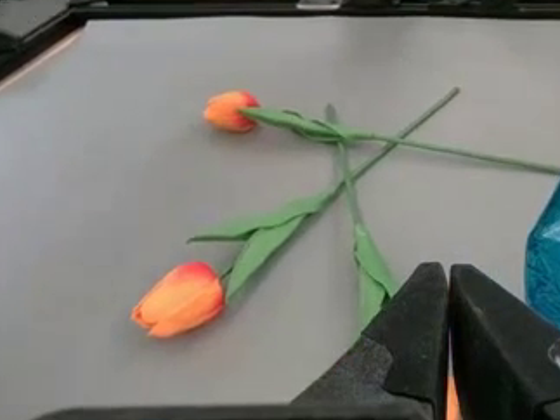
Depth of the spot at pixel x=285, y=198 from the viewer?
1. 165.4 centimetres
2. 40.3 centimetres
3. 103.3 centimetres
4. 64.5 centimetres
2
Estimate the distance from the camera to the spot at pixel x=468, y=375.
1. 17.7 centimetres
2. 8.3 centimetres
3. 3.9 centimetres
2
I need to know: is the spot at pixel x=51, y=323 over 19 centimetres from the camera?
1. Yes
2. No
1
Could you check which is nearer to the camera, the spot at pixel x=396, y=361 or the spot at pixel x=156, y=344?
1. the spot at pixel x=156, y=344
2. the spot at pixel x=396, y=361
2
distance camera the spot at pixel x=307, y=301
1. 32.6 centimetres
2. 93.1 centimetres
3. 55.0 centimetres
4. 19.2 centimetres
1
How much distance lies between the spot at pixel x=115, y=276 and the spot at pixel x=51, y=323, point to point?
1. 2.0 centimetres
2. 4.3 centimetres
2
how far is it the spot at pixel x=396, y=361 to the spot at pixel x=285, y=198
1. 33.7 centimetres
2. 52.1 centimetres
1
